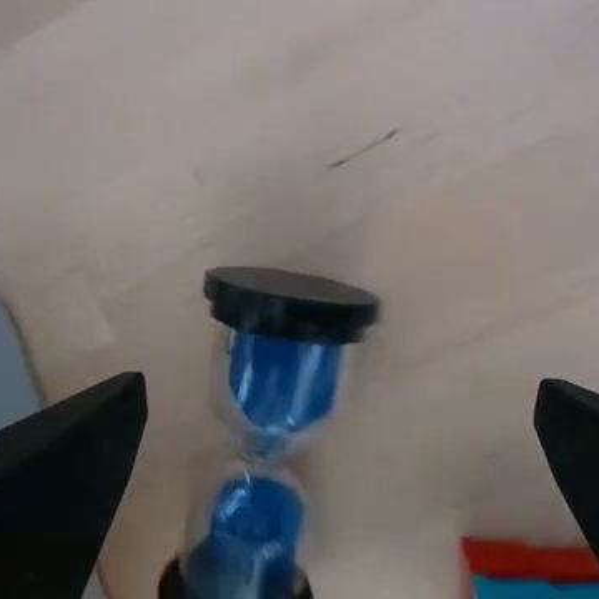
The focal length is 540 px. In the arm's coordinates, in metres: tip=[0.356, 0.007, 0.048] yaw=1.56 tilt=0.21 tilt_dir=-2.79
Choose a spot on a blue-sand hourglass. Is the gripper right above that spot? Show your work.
Blue-sand hourglass: pixel (295, 316)
Going straight down, the gripper lands at: (336, 365)
Gap right in the image ≈ -0.010 m
Gap up in the image ≈ 0.014 m
Image right, in the arm's axes = (cos(yaw), sin(yaw)) = (cos(1.56), sin(1.56)) = (0.011, 1.000)
Image up, in the arm's axes = (-sin(yaw), cos(yaw)) = (-1.000, 0.011)
Move = gap right × image right + gap up × image up = -0.010 × (0.011, 1.000) + 0.014 × (-1.000, 0.011) = (-0.014, -0.010) m
Target = tip + move = (0.356, 0.007) + (-0.014, -0.010) = (0.342, -0.003) m
Length of the move = √((-0.014)² + (-0.010)²) = 0.017 m
Lined up (within 0.02 m)? 0.017 < 0.02, so yes
